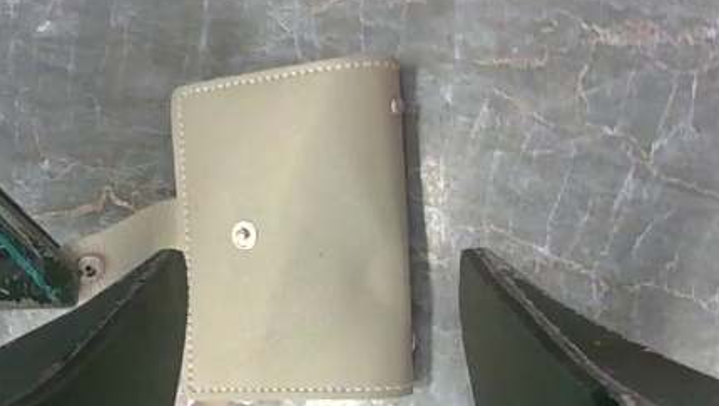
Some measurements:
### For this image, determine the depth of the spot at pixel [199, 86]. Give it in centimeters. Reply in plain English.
The camera is 24.3 cm from the spot at pixel [199, 86].

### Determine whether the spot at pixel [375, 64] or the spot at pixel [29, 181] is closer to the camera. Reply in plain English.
Looks like the spot at pixel [375, 64].

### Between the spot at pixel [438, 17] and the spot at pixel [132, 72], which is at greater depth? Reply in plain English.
The more distant is the spot at pixel [132, 72].

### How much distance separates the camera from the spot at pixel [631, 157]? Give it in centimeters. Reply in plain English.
It's about 21.1 cm away.

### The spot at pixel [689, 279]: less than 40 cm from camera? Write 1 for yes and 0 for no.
1

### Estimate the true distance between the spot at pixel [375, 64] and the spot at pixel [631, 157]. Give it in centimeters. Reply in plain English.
About 8.0 cm.

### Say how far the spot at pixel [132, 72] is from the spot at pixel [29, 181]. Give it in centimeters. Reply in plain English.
Straight line: 6.5 cm.

